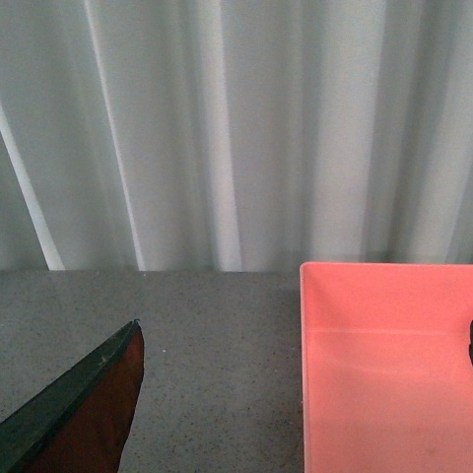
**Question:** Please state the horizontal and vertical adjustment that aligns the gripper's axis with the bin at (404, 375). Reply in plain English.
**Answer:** It's 15.4 cm right and 29.8 cm down in the gripper's frame.

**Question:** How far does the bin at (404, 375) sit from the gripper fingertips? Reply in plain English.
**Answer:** I estimate 41.5 cm.

